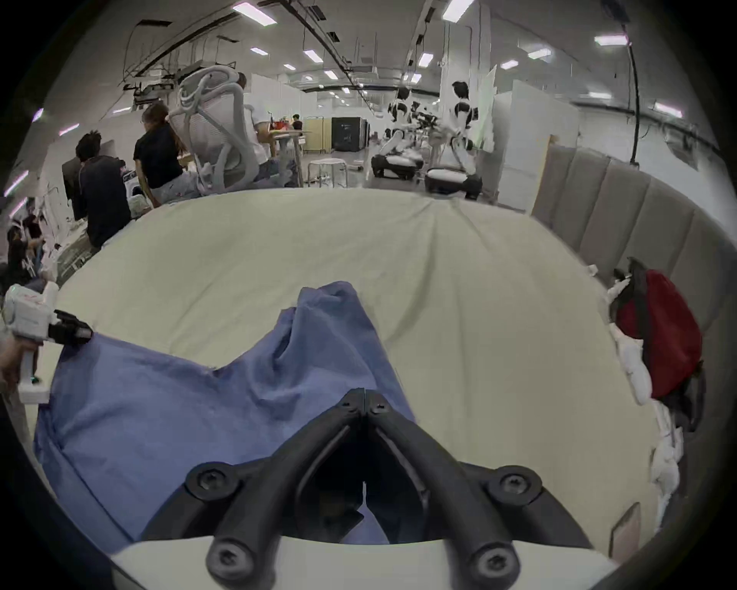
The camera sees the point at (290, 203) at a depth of 618 millimetres.
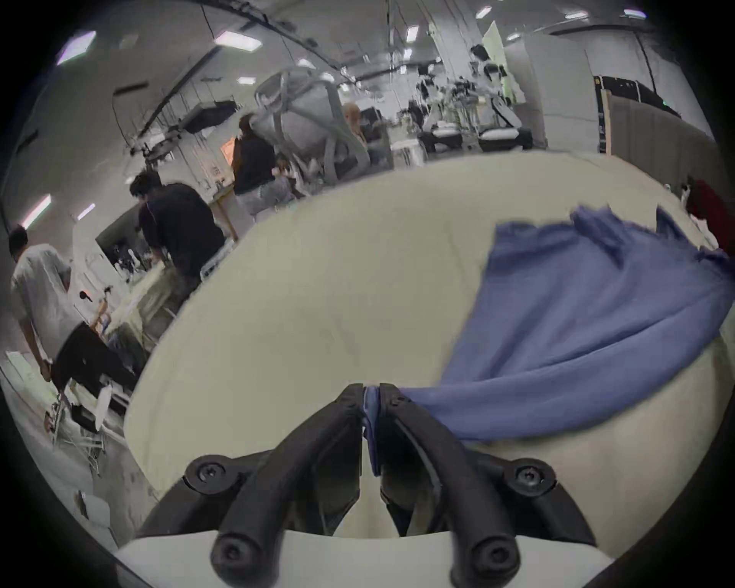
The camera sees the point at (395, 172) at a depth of 797 millimetres.
